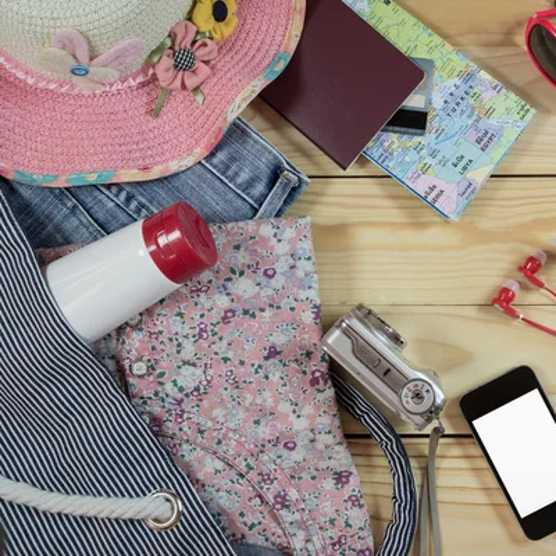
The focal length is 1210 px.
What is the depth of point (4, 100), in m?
0.773
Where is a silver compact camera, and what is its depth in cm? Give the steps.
Location: (384, 366)
Endpoints: (338, 320), (437, 417)
Span in pixels = √((437 - 338)² + (417 - 320)²) = 139 px
Physical span ≈ 9.1 cm
Depth = focal length × physical span / span in pixels = 1210 × 9.1 / 139 = 79.2 cm
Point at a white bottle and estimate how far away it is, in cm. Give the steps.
Location: (129, 270)
Endpoints: (60, 307), (207, 227)
Span in pixels = √((207 - 60)² + (307 - 227)²) = 167 px
Physical span ≈ 10.5 cm
Depth = focal length × physical span / span in pixels = 1210 × 10.5 / 167 = 76.1 cm
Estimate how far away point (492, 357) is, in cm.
86.0
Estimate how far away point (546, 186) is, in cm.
86.4
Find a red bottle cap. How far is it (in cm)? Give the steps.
Location: (180, 242)
Endpoints: (161, 211), (199, 273)
Span in pixels = √((199 - 161)² + (273 - 211)²) = 73 px
Physical span ≈ 4.4 cm
Depth = focal length × physical span / span in pixels = 1210 × 4.4 / 73 = 72.9 cm
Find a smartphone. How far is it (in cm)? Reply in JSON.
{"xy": [528, 453], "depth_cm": 85.1}
